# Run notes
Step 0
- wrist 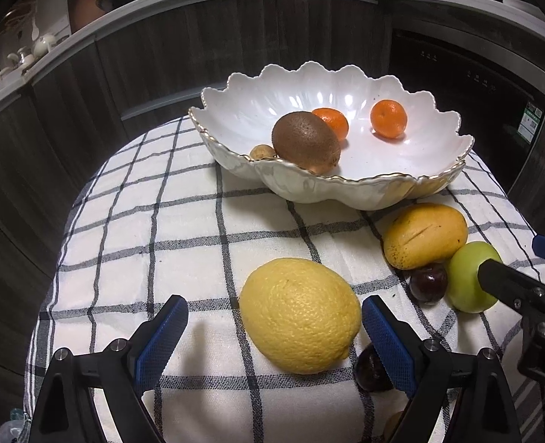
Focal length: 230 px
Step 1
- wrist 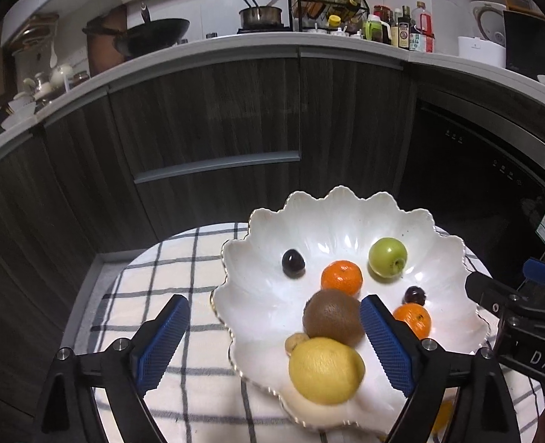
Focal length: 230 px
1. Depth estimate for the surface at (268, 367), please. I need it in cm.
16.8
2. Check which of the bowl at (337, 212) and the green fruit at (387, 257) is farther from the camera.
bowl
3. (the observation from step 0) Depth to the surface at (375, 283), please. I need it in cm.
14.1
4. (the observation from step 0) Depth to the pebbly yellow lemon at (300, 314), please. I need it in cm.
8.4
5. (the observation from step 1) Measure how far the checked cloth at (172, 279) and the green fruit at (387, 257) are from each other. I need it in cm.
27.5
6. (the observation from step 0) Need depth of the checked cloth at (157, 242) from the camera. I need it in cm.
17.5
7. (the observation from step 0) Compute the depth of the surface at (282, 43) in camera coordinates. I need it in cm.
59.0
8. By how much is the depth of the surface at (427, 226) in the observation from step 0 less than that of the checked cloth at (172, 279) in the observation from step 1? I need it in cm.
15.6
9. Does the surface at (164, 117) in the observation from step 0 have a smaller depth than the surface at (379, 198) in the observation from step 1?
nope
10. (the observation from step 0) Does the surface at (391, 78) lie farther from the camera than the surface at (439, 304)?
yep
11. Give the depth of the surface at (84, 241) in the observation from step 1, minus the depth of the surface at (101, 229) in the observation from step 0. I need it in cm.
60.9
